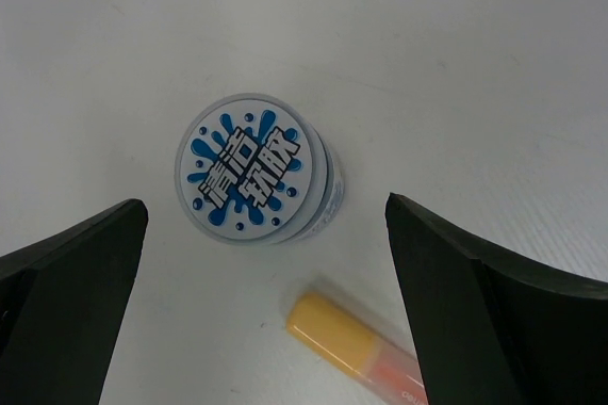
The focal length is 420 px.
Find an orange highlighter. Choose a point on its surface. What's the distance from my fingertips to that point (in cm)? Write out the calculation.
Where the fingertips would meet: pixel (265, 206), depth ≈ 14.9 cm
Orange highlighter: pixel (345, 341), depth ≈ 20.2 cm
Forward = object depth - fingertip depth = 20.2 - 14.9 = 5.3 cm
Right of the fingertips ≈ 3.7 cm
Down from the fingertips ≈ 7.2 cm
Straight-line distance = sqrt(forward^2 + right^2 + down^2) = sqrt(5.3^2 + 3.7^2 + 7.2^2) = 9.7 cm
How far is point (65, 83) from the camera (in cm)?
29.7
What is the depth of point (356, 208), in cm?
22.5
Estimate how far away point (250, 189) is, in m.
0.17
